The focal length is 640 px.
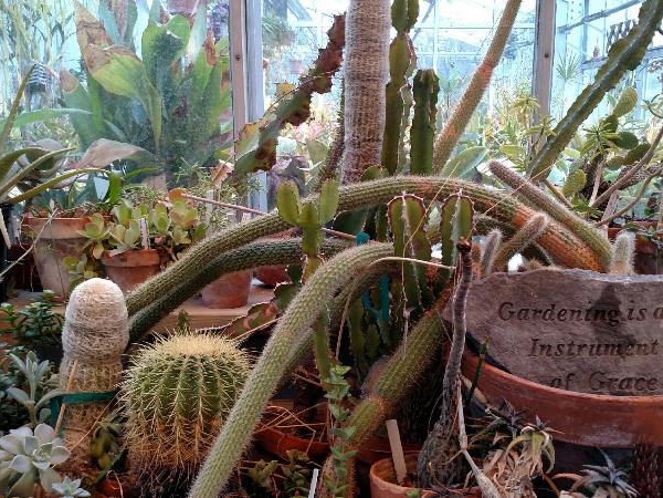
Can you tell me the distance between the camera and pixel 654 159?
123 cm

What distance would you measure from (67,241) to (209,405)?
26.5 inches

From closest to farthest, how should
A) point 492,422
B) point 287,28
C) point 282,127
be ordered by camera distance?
point 492,422, point 282,127, point 287,28

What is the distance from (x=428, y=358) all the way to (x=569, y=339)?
165 millimetres

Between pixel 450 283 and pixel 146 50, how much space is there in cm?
149

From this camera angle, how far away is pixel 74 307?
2.71 feet

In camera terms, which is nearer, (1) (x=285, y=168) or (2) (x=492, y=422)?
(2) (x=492, y=422)

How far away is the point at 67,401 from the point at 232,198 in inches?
29.4

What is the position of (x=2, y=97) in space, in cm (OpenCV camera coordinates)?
(-101, -47, 202)

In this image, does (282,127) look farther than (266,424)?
Yes

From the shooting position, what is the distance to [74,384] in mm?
846

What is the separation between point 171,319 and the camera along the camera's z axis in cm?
118

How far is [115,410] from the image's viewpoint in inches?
33.6

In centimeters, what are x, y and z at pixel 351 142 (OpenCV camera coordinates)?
(3, -17, 101)

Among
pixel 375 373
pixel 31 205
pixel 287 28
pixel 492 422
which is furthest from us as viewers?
pixel 287 28

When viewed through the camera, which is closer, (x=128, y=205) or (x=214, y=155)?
(x=128, y=205)

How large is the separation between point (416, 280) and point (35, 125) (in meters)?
1.65

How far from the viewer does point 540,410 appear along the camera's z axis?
637 mm

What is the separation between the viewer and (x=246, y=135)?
1.48 metres

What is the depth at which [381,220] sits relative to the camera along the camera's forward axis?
3.13 ft

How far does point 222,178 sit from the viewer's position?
5.09 feet

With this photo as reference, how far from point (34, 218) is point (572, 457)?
3.71 feet

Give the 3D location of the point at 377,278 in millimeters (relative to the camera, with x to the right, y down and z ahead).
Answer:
(61, 39, 835)
